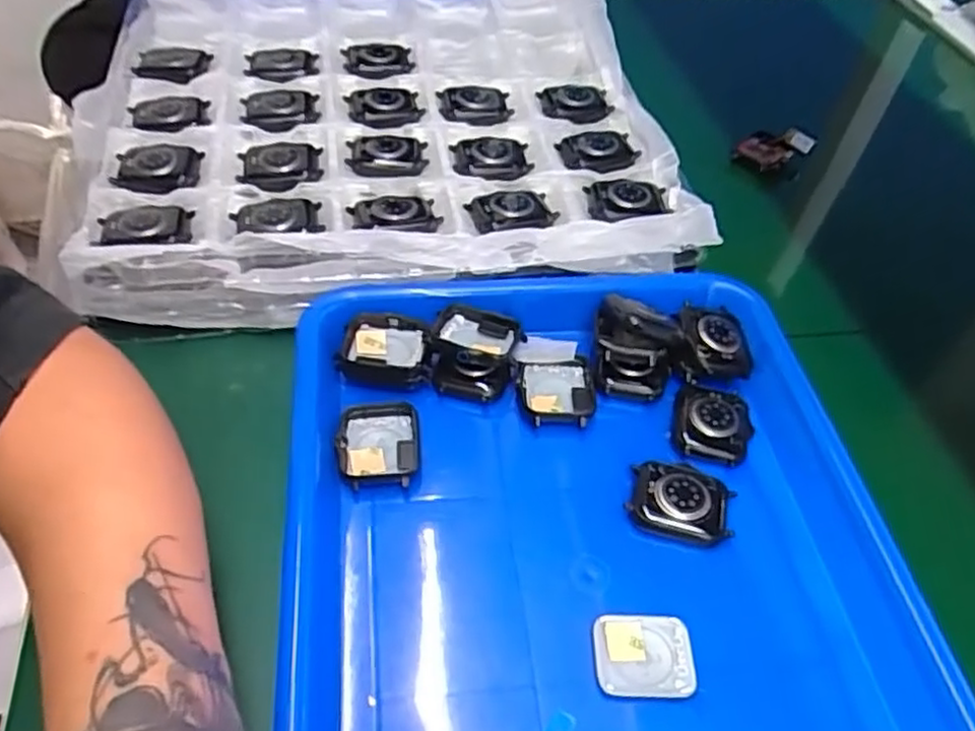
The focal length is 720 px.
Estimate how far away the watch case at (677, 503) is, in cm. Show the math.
Edge pixels: (626, 503), (729, 503)
Real span ≈ 4.7 cm
Apparent span = 729 - 626 = 103 px
Distance from the camera = focal length × real span / apparent span = 720 × 4.7 / 103 = 32.9 cm
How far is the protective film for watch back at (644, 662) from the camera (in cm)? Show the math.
Edge pixels: (593, 657), (693, 657)
Real span ≈ 4.0 cm
Apparent span = 693 - 593 = 100 px
Distance from the camera = focal length × real span / apparent span = 720 × 4.0 / 100 = 28.8 cm
